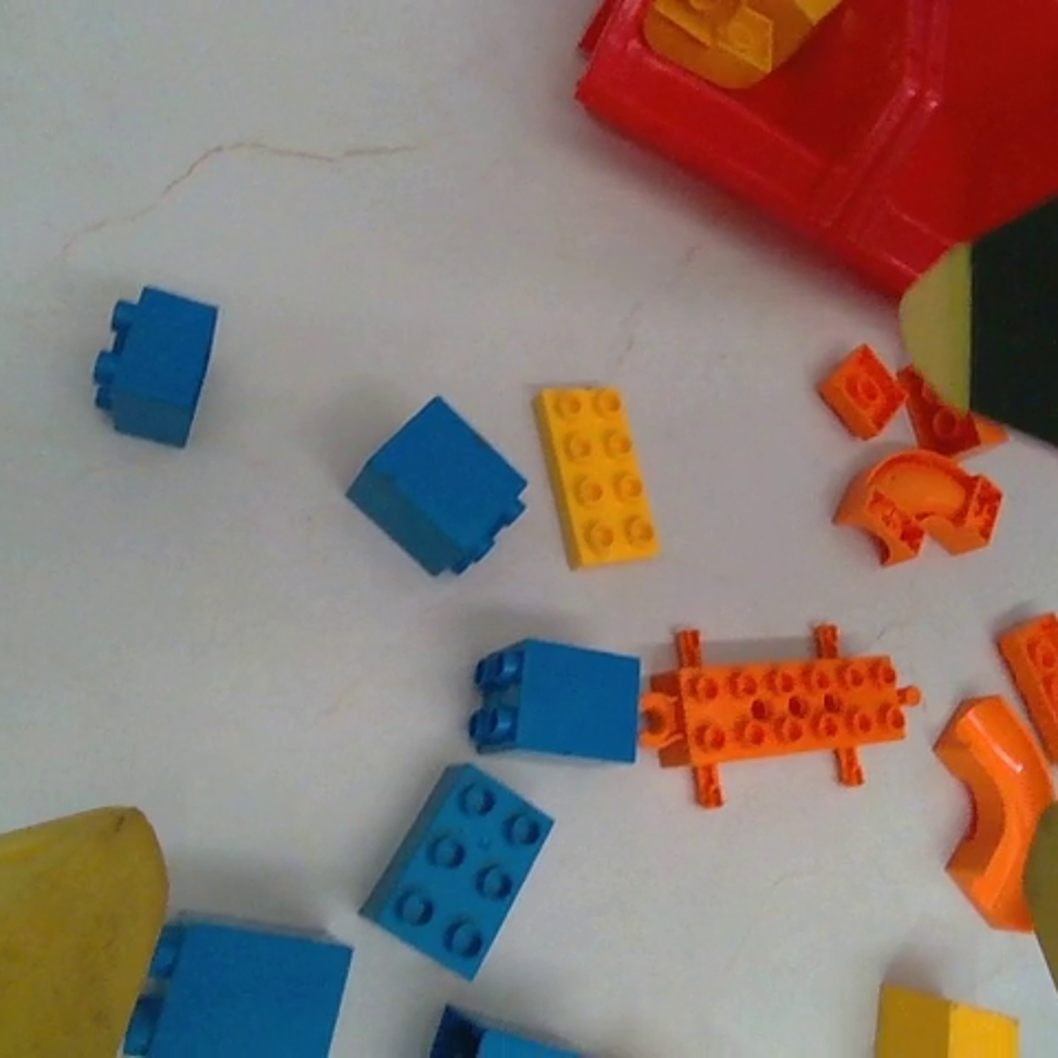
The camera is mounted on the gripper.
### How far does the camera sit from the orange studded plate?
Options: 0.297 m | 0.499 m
0.297 m

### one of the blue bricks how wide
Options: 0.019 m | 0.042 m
0.042 m

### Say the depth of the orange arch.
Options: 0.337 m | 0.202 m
0.337 m

